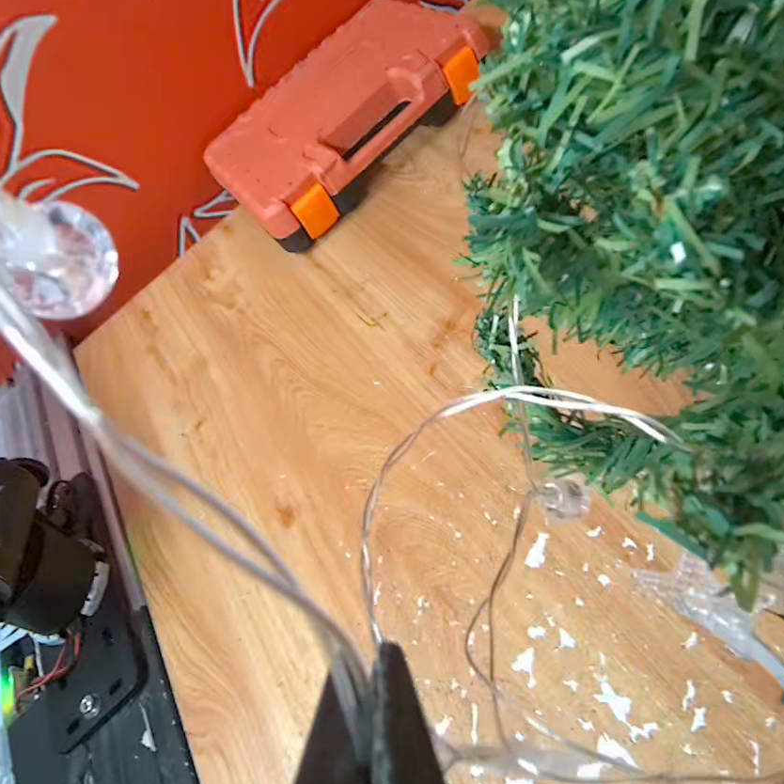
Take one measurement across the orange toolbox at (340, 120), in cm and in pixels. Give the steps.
Real size ~ 26.9 cm
Edge pixels: (245, 210), (457, 13)
Size in pixels = sqrt((457 - 245)**2 + (210 - 13)**2) = 289 px
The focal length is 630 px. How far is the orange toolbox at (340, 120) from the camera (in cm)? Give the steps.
Depth = focal length * real size / size in pixels = 630 * 26.9 / 289 = 58.6 cm
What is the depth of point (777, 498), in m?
0.12
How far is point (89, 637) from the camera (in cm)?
45.2
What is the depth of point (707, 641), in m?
0.30
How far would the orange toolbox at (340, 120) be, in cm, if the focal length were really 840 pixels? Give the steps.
Depth = focal length * real size / size in pixels = 840 * 26.9 / 289 = 78.2 cm
